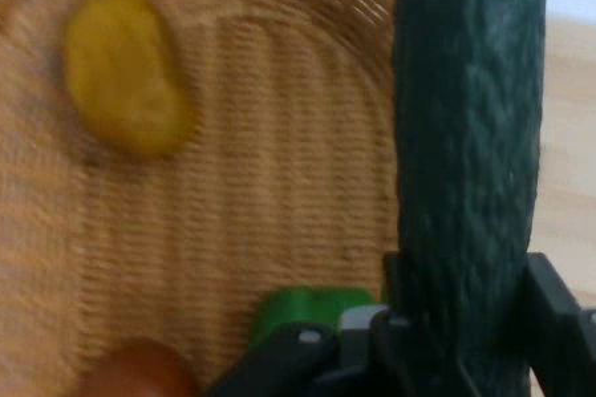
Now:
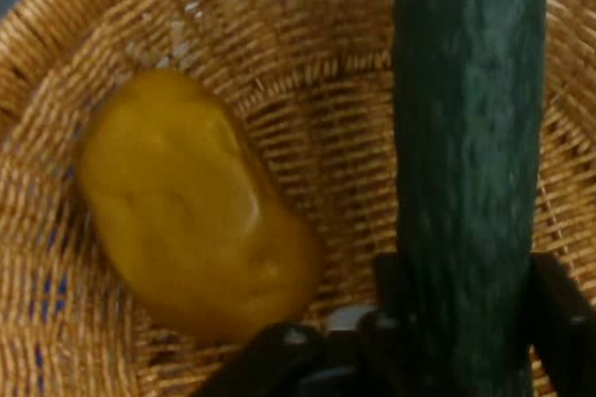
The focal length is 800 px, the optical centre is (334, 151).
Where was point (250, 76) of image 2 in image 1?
out of view
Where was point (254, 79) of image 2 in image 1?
out of view
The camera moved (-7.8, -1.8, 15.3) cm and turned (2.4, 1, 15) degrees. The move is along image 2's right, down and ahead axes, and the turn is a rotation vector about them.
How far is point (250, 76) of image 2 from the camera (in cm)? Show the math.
Same point in image 1: out of view, so can't triangulate
Depth ~ 28.1 cm
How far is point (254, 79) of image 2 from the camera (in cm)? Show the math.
Same point in image 1: out of view, so can't triangulate
Depth ~ 28.1 cm
